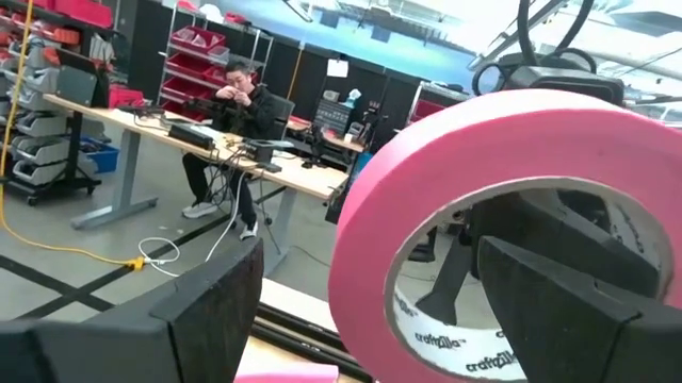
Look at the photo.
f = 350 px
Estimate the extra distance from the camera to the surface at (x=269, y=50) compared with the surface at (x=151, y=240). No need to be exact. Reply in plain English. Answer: The surface at (x=269, y=50) sits 8 feet further back.
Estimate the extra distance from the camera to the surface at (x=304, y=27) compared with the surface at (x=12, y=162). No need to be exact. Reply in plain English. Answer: The surface at (x=304, y=27) sits 9 feet further back.
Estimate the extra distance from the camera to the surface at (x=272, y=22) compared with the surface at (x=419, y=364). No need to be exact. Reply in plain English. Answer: The surface at (x=272, y=22) sits 16 feet further back.
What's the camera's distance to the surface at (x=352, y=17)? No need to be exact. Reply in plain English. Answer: I'd say 16 feet.
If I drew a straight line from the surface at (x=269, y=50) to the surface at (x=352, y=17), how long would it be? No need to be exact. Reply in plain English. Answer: Estimated: 4 feet.
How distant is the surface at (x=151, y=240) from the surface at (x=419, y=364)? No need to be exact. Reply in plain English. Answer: They're about 9 feet apart.
